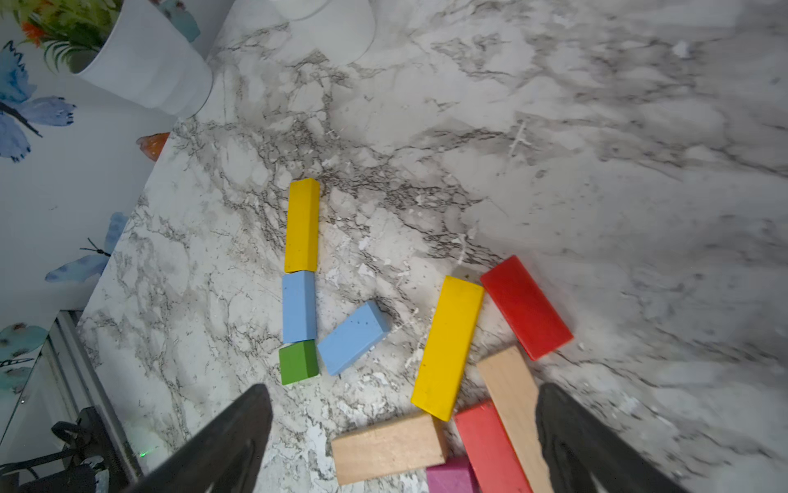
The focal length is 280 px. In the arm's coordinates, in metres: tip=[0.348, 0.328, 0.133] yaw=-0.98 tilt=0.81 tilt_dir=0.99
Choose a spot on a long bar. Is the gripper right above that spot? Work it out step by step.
Long bar: at (301, 226)
Where the gripper would land: (458, 364)
Error right in the picture ~ -0.151 m
Error up in the picture ~ 0.113 m
Picture right, in the arm's axes = (cos(yaw), sin(yaw)) = (cos(-0.98), sin(-0.98)) = (0.557, -0.830)
Picture up, in the arm's axes = (-sin(yaw), cos(yaw)) = (0.830, 0.557)
Move = error right * picture right + error up * picture up = -0.151 * (0.557, -0.830) + 0.113 * (0.830, 0.557) = (0.010, 0.188) m
Target = tip + move = (0.348, 0.328) + (0.010, 0.188) = (0.358, 0.516) m
Length of the move = sqrt(0.010**2 + 0.188**2) = 0.188 m
Lined up (within 0.02 m)? 0.188 >= 0.02, so no
